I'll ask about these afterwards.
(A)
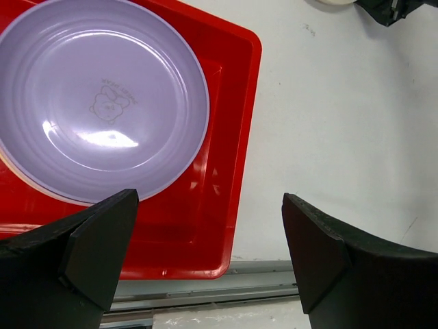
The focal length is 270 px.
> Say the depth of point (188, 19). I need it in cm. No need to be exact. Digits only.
29
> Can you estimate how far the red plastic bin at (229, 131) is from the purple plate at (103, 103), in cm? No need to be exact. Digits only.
15
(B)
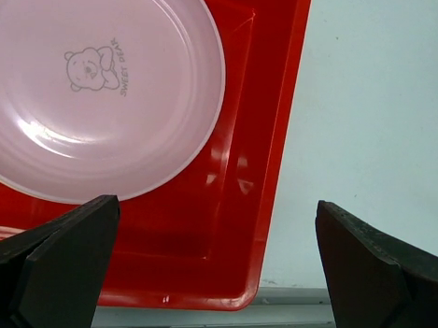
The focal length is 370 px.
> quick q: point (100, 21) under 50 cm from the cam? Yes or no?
yes
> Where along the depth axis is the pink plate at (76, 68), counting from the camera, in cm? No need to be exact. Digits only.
27
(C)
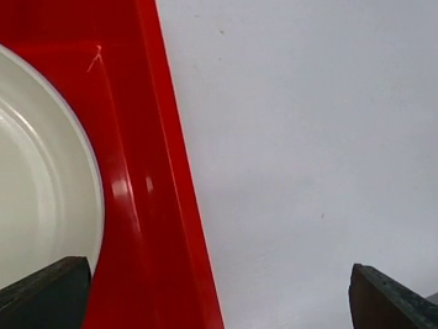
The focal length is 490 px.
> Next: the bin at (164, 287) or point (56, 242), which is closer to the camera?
point (56, 242)
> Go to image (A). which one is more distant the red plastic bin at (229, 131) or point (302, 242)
red plastic bin at (229, 131)
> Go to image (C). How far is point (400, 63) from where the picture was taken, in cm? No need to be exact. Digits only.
49
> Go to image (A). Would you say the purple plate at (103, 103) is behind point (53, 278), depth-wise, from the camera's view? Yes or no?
yes
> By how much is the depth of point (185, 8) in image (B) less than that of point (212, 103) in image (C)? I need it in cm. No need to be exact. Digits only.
12
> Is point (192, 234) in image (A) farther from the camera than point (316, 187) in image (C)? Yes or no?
no
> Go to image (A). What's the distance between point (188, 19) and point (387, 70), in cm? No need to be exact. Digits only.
44
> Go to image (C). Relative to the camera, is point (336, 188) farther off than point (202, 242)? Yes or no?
yes
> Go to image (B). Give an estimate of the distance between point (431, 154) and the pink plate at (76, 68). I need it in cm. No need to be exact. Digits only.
42
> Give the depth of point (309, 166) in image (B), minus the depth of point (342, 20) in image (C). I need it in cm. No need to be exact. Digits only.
-7
